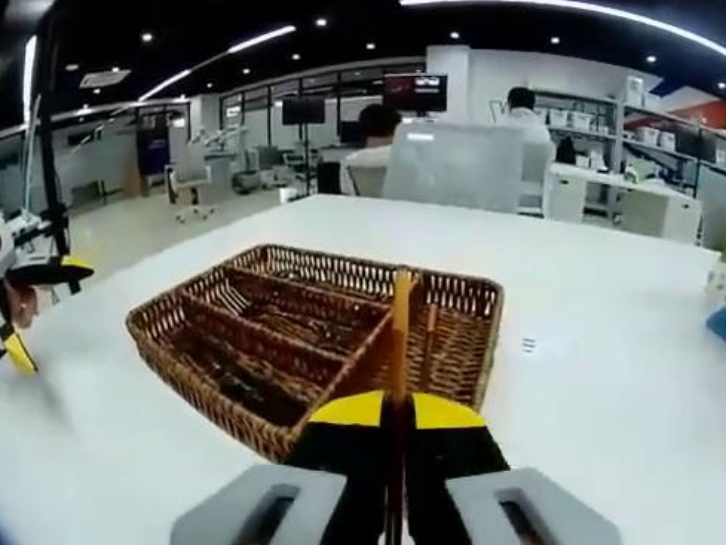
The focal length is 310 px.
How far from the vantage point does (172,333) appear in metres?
0.33

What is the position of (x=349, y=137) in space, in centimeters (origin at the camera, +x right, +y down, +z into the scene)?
(-23.8, -210.3, 461.1)

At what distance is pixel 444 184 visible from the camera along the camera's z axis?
94.8 centimetres

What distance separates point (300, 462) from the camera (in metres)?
0.07

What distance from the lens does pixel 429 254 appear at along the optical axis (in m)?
0.54

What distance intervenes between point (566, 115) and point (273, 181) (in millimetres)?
4744

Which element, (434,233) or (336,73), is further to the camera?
(336,73)

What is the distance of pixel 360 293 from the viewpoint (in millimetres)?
405

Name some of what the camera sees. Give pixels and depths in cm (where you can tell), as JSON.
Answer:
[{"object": "tray", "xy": [221, 296], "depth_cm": 38.8}, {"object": "orange-brown handle", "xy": [401, 330]}]

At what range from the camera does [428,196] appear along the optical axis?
978 mm

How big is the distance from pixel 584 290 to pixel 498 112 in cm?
441.0

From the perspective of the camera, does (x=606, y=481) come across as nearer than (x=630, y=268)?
Yes

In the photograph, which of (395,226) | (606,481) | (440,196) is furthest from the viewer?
(440,196)

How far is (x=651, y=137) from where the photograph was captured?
2503mm

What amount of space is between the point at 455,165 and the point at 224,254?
2.396 feet

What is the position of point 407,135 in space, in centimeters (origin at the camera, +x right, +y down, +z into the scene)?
(14.7, -46.9, 100.3)

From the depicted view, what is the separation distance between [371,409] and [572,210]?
9.066 feet

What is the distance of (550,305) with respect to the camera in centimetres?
36.5
